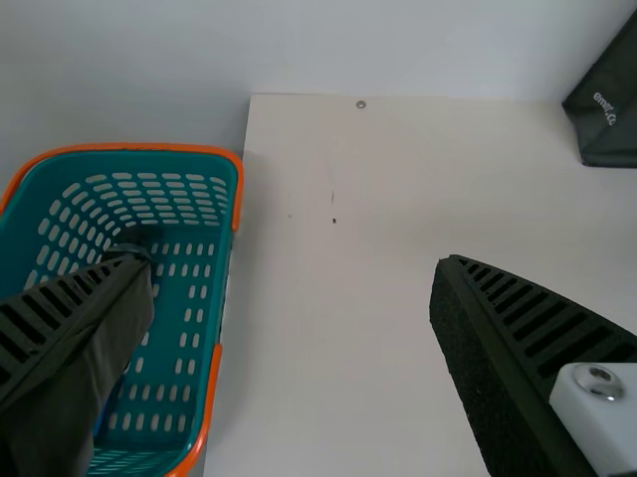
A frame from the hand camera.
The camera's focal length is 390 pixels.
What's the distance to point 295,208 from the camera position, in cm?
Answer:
51.1 centimetres
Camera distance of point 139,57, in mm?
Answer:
543 millimetres
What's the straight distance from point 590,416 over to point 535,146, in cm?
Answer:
60.1 centimetres
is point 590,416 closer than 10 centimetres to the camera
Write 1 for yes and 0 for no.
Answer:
1
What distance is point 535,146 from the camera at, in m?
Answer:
0.567 metres
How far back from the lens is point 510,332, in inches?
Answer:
3.2 inches
